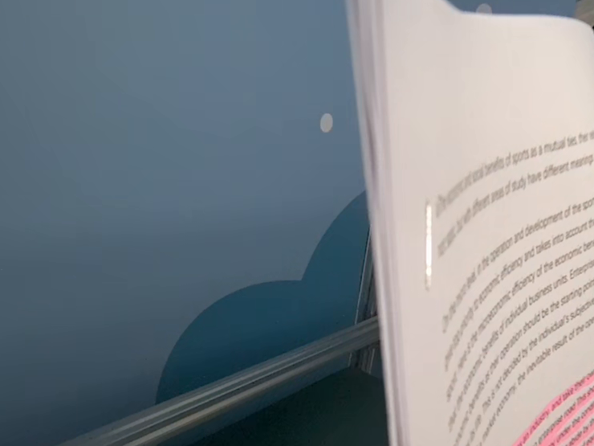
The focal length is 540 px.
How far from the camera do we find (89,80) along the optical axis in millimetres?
570

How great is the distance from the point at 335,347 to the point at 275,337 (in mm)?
97

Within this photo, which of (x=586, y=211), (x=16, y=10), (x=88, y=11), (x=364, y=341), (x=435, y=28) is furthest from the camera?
(x=364, y=341)

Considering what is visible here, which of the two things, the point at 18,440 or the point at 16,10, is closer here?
the point at 16,10

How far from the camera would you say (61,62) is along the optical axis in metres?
0.551

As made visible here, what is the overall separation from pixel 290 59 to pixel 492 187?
634 mm

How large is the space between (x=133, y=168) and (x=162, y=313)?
0.525 feet

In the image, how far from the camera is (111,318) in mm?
641

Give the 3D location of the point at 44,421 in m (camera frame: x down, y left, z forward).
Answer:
(0.193, 0.246, 0.615)

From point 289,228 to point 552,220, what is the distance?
66.3 centimetres

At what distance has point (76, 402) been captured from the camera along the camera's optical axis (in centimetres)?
63.5

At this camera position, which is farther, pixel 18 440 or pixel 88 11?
pixel 18 440

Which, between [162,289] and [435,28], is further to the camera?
[162,289]

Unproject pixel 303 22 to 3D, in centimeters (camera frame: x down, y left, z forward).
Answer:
(-21.5, -1.8, 72.1)

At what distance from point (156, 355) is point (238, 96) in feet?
0.962

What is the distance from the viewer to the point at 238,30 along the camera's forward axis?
2.171ft

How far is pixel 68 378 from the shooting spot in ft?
2.038

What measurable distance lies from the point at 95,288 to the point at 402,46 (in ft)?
1.915

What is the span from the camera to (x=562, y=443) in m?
0.148

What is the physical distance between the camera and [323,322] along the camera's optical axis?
90.5 cm

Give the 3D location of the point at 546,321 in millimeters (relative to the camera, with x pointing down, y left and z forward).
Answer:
(24, -67, 134)

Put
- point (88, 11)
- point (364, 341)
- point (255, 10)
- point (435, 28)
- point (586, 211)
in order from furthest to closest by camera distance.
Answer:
point (364, 341) > point (255, 10) > point (88, 11) > point (586, 211) > point (435, 28)

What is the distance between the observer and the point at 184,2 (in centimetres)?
61.1
